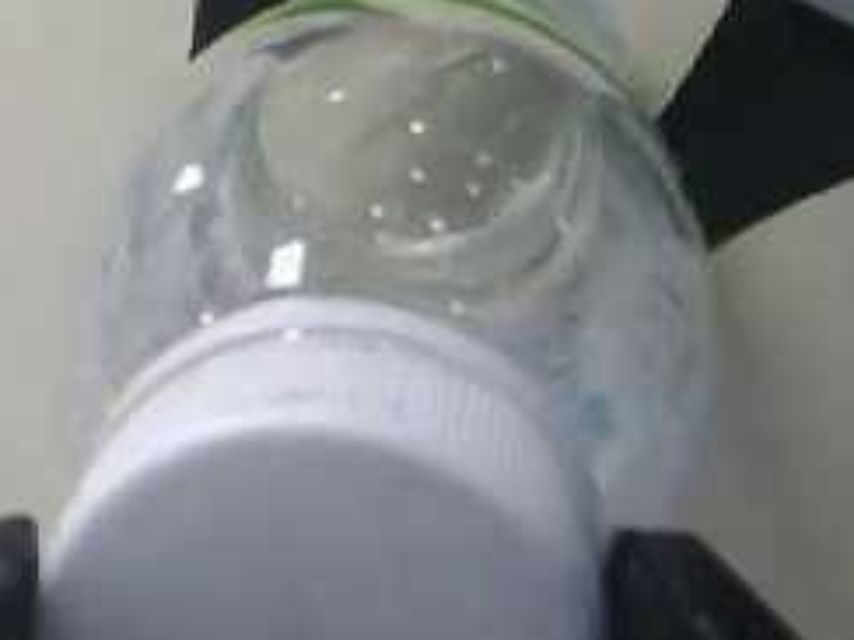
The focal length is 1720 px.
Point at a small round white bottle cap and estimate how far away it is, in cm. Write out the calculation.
Position in the image: (281, 561)
Edges: (43, 617), (600, 617)
Apparent span = 600 - 43 = 557 px
True span ≈ 3.6 cm
Distance from the camera = focal length · true span / apparent span = 1720 · 3.6 / 557 = 11.1 cm
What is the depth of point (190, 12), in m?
0.373
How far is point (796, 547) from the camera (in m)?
0.311
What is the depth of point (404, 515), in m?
0.108
